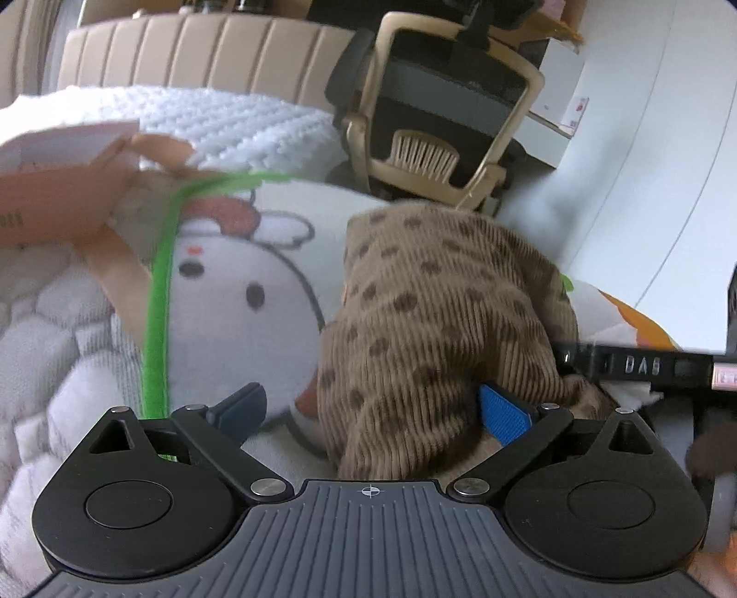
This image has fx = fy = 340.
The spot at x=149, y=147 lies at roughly 0.262 m from the camera.
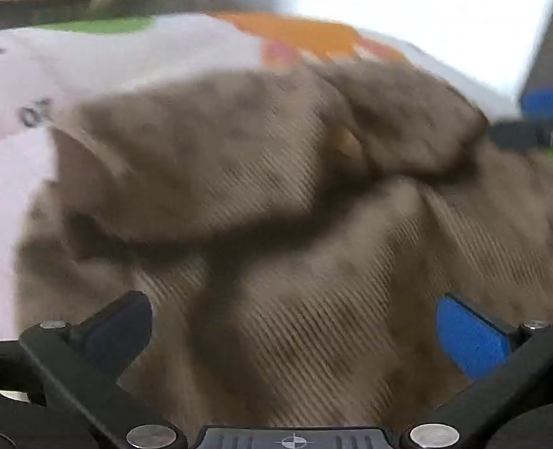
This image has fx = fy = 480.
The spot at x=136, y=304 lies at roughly 0.125 m from the camera.
